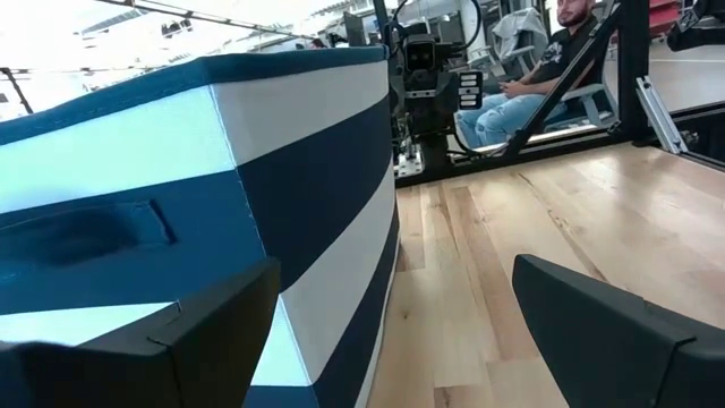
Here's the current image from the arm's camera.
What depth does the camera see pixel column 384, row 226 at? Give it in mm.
364 mm

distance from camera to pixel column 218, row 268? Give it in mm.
166 mm

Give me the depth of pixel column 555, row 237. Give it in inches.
17.5 in

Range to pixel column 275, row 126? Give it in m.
0.168 m

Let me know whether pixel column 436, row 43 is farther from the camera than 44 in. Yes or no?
no

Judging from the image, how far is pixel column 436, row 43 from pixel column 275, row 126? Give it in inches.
18.6 in

